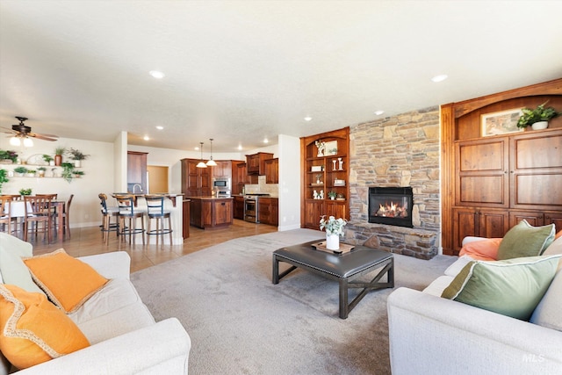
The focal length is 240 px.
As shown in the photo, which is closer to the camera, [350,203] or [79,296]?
[79,296]

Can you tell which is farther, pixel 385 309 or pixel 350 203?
pixel 350 203

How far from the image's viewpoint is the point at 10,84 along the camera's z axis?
3279 millimetres

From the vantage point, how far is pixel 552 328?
37.7 inches

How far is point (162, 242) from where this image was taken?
16.2 feet

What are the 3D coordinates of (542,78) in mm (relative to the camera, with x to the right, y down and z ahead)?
(3647, -1520, 3283)

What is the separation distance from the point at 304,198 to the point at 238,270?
386 cm

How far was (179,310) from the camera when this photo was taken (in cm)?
228

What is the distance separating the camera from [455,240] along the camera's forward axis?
13.8ft

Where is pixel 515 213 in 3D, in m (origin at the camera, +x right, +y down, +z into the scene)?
(3.64, 0.41, 3.64)

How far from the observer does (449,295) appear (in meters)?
1.21

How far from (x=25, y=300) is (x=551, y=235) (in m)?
3.16

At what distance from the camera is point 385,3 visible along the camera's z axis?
189 centimetres

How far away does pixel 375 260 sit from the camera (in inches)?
99.0

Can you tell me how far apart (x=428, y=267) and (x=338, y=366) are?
2.69 meters

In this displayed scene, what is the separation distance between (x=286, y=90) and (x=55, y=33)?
2575mm

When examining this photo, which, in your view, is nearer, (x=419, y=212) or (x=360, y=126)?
(x=419, y=212)

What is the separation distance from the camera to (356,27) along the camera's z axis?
2.17 meters

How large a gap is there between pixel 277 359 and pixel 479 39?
3428 millimetres

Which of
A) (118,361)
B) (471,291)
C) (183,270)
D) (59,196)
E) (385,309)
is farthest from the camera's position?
(59,196)

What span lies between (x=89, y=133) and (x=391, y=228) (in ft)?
24.9

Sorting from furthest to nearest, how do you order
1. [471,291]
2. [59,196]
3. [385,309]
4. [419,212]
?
[59,196], [419,212], [385,309], [471,291]

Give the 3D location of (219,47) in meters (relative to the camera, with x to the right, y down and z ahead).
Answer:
(-0.64, -1.47, 2.47)
